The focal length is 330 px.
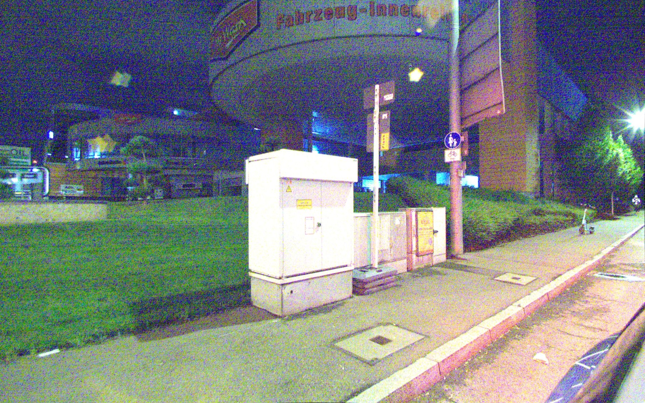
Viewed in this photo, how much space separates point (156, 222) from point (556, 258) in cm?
905

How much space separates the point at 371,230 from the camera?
5603 mm

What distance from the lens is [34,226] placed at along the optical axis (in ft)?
18.5

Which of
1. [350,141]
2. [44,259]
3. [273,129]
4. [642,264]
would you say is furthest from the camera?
[350,141]

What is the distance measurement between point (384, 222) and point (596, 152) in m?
31.5

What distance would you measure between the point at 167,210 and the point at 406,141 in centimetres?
5152

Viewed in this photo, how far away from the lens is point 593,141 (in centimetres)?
2875

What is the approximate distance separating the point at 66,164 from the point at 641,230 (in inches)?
2657

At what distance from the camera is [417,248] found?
6579 millimetres

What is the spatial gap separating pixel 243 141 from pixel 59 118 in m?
29.3

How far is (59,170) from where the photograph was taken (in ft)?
173

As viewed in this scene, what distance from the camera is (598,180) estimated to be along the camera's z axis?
2822 cm

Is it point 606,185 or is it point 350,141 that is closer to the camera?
point 606,185

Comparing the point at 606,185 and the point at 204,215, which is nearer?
the point at 204,215

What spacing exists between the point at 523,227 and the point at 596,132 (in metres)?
22.5

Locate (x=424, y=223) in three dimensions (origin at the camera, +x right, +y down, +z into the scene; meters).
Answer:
(2.15, 0.50, 6.77)

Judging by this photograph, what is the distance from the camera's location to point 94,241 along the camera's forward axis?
550 cm

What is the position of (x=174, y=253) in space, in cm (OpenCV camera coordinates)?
(-247, 92, 572)

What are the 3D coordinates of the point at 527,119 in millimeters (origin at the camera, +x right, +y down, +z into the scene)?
(14951, -5370, 23845)

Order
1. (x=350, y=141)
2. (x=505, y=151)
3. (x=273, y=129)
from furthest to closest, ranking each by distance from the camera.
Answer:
(x=350, y=141), (x=273, y=129), (x=505, y=151)

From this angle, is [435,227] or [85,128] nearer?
[435,227]

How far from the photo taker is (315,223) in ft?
13.9

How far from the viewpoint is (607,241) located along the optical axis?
1086cm
